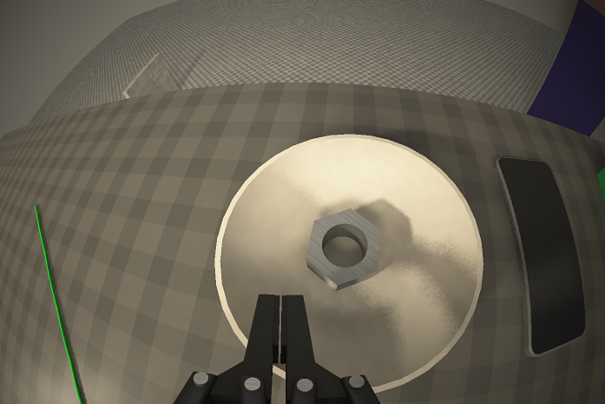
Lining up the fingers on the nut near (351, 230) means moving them 4.0 centimeters right and 1.4 centimeters up.
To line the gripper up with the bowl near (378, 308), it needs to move 5.6 centimeters right.
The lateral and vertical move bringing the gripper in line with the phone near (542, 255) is 19.1 centimeters right and 0.2 centimeters up.
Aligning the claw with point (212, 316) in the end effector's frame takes 4.3 centimeters left and 4.0 centimeters down.
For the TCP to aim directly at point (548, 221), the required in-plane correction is 21.1 centimeters right and 2.1 centimeters up.
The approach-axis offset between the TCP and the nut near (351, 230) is 4.6 centimeters.
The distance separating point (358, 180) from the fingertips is 9.4 centimeters.
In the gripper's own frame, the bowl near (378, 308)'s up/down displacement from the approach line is 2.3 centimeters down.
